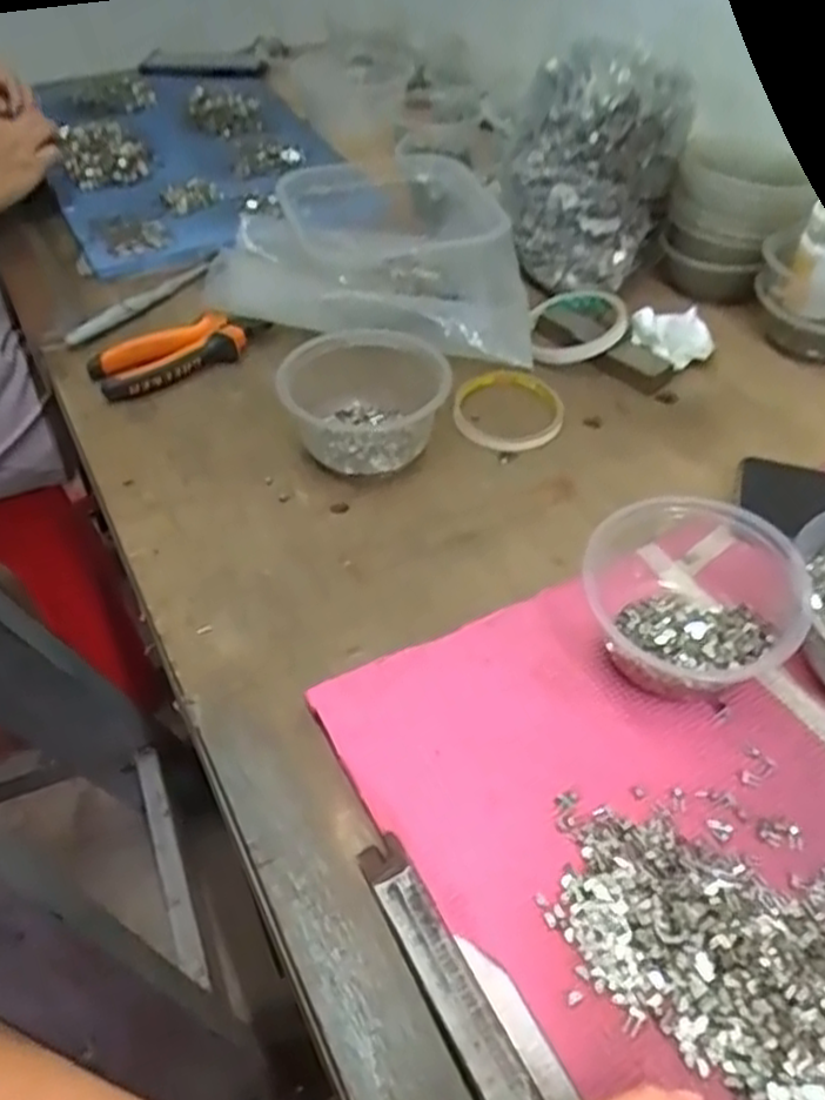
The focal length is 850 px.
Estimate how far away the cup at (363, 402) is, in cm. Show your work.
Endpoints: (274, 385), (452, 385)
Physical span ≈ 12.8 cm
Apparent span = 452 - 274 = 178 px
Distance from the camera = focal length * physical span / apparent span = 850 * 12.8 / 178 = 61.1 cm
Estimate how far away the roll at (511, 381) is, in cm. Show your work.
Endpoints: (452, 411), (563, 411)
Physical span ≈ 8.4 cm
Apparent span = 563 - 452 = 111 px
Distance from the camera = focal length * physical span / apparent span = 850 * 8.4 / 111 = 64.3 cm
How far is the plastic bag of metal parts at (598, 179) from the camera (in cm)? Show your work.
Endpoints: (628, 43), (549, 292)
Physical span ≈ 22.5 cm
Apparent span = sqrt((628 - 549)^2 + (292 - 43)^2) = 261 px
Distance from the camera = focal length * physical span / apparent span = 850 * 22.5 / 261 = 73.3 cm
